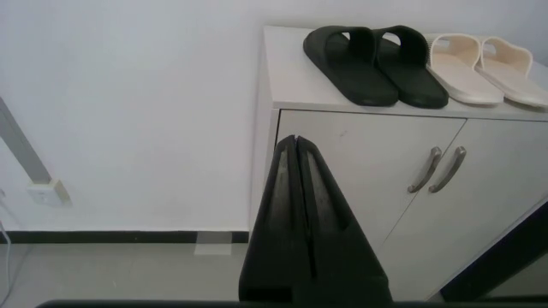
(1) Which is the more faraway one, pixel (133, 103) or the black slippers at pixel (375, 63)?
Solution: Pixel (133, 103).
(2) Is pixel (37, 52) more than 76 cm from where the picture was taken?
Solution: No.
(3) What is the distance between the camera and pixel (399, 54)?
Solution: 38.7 cm.
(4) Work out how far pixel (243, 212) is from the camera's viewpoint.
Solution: 83.7 cm.
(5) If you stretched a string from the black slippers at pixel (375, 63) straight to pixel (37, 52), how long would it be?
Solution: 56.8 cm.
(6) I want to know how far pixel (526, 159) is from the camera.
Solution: 38.9 cm.
